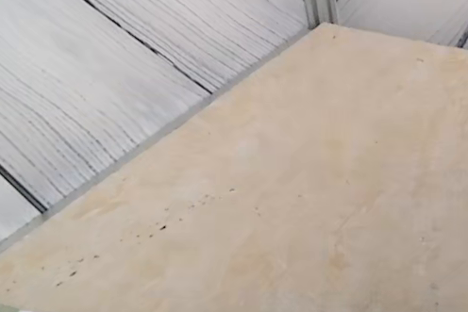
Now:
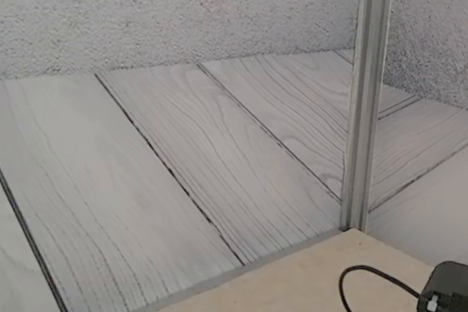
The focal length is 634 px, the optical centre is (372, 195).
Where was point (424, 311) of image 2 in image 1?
moved
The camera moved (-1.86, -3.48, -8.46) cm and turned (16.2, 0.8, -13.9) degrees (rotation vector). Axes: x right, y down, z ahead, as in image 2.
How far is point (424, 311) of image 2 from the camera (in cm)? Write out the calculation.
In image 1: it moved, so can't triangulate
Depth by eye: about 36.8 cm
